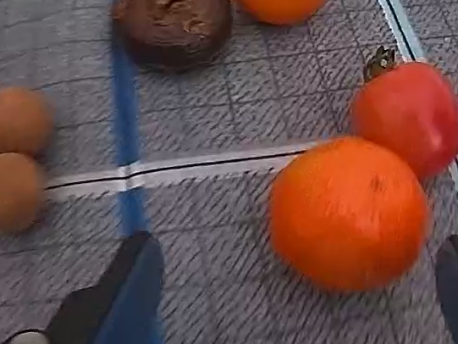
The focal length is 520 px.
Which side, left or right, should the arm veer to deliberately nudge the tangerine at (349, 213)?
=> right
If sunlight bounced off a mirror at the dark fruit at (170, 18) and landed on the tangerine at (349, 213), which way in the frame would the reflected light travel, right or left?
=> right
